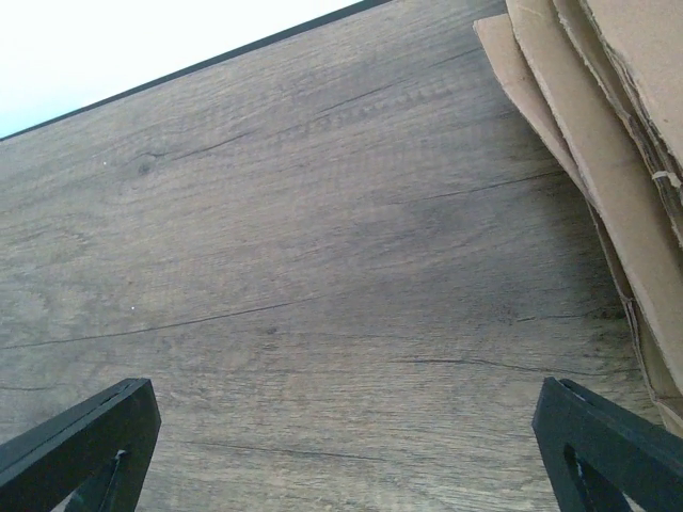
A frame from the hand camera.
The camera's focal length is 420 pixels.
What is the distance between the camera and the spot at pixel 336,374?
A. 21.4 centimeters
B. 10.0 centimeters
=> A
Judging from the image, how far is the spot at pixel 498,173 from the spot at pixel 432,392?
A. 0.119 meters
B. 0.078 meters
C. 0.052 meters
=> A
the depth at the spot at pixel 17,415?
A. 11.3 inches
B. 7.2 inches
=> A
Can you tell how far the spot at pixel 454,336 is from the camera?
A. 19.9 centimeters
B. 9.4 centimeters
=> A
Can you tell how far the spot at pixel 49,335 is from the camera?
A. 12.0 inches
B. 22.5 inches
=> A
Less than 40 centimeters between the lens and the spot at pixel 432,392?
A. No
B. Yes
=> B
